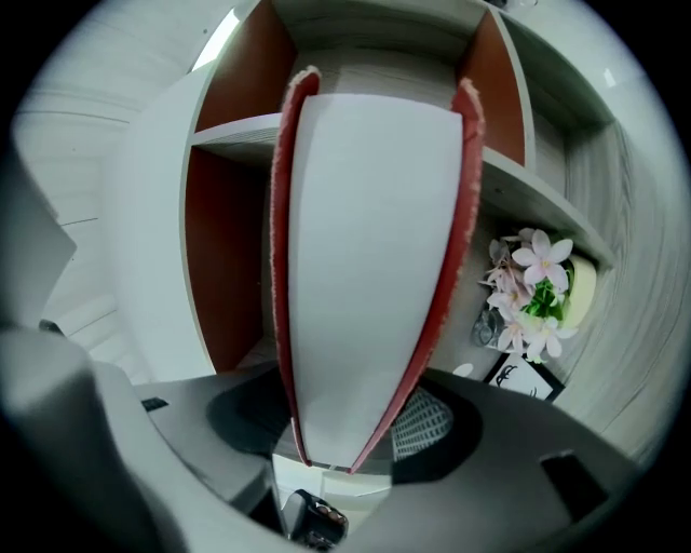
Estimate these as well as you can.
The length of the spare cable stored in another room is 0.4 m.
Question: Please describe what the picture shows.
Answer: A fisheye view shows a gripper holding a red-edged object with a white face in front of a shelving unit, with pale flowers and a small framed item on the right.

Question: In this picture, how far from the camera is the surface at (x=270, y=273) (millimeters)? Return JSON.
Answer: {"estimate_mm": 251}

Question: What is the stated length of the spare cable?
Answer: 0.4 m

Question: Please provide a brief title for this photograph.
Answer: Gripper Before a Shelving Unit

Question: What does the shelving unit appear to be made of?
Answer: It appears to be made of wood or a wood-effect board.

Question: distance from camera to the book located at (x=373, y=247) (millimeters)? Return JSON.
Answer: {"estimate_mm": 45}

